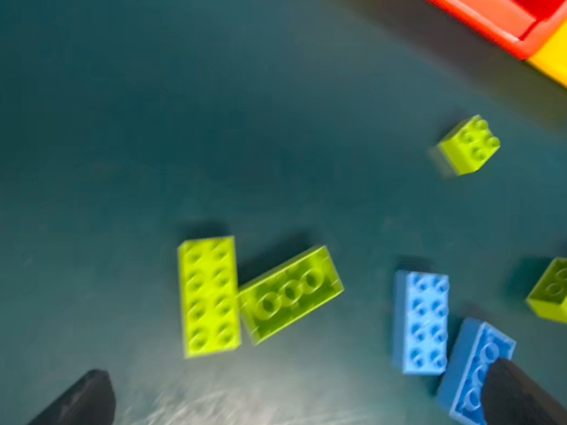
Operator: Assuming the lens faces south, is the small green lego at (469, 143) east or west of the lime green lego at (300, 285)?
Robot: West.
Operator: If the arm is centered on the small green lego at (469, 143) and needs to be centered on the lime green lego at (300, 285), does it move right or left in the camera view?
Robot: Left.
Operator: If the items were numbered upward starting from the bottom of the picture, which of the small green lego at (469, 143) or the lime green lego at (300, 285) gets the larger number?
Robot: The small green lego.
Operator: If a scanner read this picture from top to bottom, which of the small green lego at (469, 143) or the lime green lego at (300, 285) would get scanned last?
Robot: The lime green lego.
